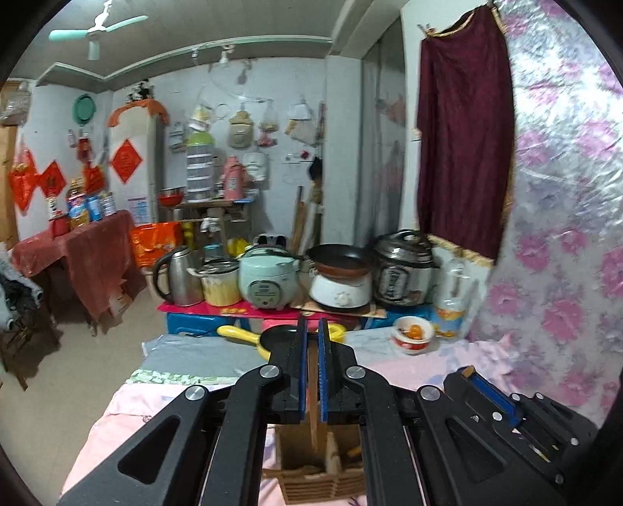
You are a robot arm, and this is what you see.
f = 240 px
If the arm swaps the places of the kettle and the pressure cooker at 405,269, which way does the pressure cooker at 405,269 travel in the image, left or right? left
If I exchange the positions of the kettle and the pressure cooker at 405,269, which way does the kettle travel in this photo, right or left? right
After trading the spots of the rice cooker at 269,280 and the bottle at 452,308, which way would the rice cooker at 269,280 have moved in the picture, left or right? right
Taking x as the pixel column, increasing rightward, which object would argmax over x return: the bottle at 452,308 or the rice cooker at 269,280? the bottle
